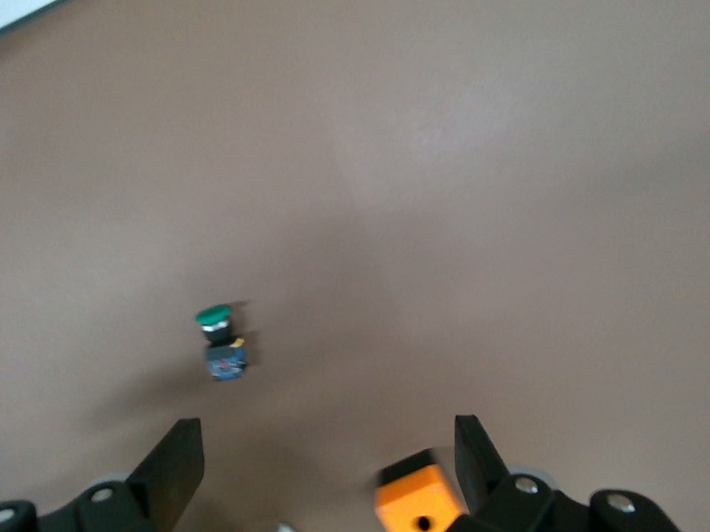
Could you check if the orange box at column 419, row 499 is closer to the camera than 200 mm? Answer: no
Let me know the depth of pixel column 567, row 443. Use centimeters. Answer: Estimated at 49.5 cm.
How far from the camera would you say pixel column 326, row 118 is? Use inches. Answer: 17.3 in.
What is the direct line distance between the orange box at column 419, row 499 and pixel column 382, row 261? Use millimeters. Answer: Roughly 255 mm in a straight line.
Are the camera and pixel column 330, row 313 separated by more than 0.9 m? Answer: no
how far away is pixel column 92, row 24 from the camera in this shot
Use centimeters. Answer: Maybe 43.8 cm.
